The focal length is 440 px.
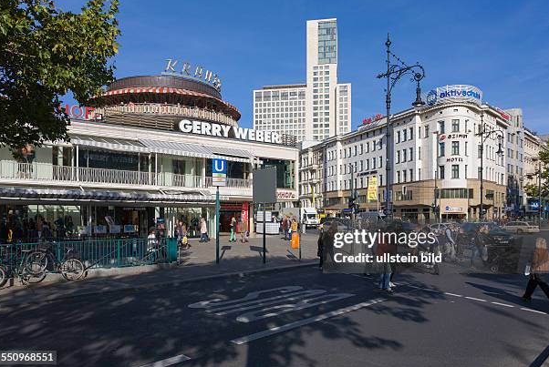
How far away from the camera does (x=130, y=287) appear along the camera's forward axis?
12.0 meters

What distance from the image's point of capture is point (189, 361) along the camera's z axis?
19.8 feet

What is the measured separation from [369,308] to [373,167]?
66.2m

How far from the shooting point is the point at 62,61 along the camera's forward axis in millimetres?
10104

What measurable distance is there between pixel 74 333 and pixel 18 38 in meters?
6.15

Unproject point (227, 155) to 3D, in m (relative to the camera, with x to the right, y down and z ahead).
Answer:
(-3.44, -2.07, 31.94)

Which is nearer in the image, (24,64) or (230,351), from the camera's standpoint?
(230,351)

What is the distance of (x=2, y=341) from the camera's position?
7001mm

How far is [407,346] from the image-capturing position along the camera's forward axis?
669 cm

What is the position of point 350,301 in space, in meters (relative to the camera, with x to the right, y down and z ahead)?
(1.77, 2.76, 10.18)

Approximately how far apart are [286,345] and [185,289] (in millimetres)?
6091

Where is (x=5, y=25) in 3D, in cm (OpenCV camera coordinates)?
(-516, -304, 835)

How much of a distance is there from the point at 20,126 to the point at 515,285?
14.5 m

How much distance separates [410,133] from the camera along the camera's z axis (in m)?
66.7

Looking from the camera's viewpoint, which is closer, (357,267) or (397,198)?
(357,267)

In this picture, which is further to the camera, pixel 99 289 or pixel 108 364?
pixel 99 289

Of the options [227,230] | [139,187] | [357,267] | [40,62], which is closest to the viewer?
[40,62]

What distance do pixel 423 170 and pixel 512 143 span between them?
2464 centimetres

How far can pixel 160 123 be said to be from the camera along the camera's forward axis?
105 feet

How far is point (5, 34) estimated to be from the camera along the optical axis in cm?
824

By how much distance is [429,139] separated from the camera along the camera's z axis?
63971mm

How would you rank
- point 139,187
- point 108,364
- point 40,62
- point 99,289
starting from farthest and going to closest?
1. point 139,187
2. point 99,289
3. point 40,62
4. point 108,364

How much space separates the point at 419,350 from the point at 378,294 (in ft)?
15.2
